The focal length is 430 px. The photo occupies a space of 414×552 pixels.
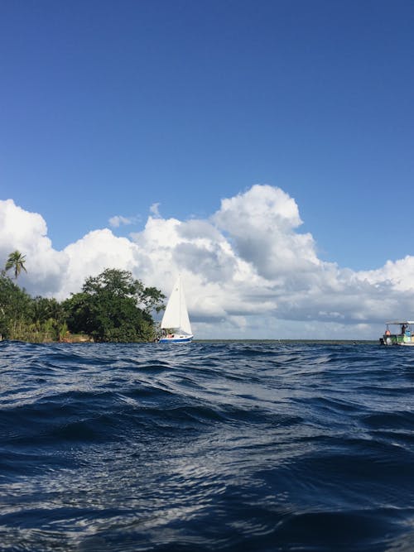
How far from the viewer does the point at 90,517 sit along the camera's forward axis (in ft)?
10.2

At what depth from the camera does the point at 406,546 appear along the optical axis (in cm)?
264

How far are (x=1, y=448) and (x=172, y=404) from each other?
315 centimetres

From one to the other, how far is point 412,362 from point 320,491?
55.5ft

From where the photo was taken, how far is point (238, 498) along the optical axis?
3.42 meters

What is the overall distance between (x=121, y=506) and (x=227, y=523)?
2.81 ft

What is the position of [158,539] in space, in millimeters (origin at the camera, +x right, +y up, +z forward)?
(-309, -1677, 2730)

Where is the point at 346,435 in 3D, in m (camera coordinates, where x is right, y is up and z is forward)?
(1.83, -2.09, 5.61)

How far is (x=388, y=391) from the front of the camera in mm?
9914

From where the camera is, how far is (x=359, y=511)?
3248 mm

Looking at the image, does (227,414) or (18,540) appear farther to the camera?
(227,414)

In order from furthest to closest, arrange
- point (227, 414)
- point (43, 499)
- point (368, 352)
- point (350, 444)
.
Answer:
1. point (368, 352)
2. point (227, 414)
3. point (350, 444)
4. point (43, 499)

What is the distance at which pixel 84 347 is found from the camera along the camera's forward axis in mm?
38906

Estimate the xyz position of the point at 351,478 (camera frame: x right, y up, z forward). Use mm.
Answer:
(1381, -1939, 4098)

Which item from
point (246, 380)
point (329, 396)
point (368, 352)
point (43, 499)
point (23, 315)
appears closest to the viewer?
point (43, 499)

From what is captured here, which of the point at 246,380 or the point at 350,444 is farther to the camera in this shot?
the point at 246,380

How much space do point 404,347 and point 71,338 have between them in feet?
147

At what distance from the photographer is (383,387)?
1038 centimetres

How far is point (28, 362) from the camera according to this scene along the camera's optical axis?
14.5 meters

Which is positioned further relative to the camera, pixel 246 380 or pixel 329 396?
pixel 246 380

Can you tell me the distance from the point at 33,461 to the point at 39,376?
6960 mm

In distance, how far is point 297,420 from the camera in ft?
21.2

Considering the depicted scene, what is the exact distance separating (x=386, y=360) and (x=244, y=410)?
13988mm
